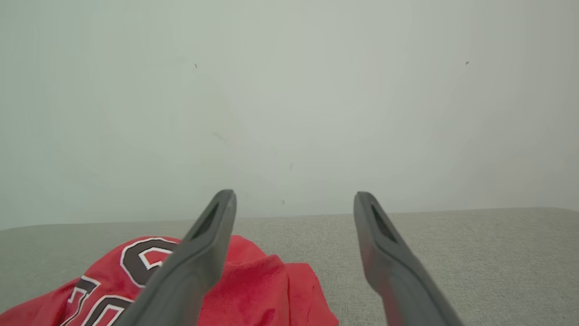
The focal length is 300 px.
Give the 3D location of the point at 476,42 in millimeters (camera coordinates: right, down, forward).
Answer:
(353, -228, 551)

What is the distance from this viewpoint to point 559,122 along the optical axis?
579mm

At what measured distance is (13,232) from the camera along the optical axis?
51.8 centimetres

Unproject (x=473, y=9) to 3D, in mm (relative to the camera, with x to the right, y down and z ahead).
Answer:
(338, -281, 533)

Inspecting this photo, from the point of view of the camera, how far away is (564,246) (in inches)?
12.90

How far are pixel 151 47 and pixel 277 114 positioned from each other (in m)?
0.300

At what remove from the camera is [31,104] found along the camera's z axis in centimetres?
72.0

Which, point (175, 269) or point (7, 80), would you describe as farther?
point (7, 80)

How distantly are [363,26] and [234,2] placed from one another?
256 millimetres

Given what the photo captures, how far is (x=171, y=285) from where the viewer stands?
0.238ft

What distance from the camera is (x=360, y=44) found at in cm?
58.1

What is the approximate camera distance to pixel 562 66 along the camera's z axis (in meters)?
0.543

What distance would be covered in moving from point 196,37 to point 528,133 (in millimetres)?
711

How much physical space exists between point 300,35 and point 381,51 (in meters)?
0.162

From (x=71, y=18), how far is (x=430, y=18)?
734mm

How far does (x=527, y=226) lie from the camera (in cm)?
37.4

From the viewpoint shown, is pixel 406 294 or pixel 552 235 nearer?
pixel 406 294

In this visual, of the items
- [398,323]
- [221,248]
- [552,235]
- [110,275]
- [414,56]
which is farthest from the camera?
[414,56]

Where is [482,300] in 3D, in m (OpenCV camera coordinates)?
(0.171, 0.123, 0.263)

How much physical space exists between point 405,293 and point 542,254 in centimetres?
35.6

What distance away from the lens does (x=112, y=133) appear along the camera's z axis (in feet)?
2.361

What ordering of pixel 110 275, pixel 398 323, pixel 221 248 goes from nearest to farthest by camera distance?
1. pixel 398 323
2. pixel 221 248
3. pixel 110 275
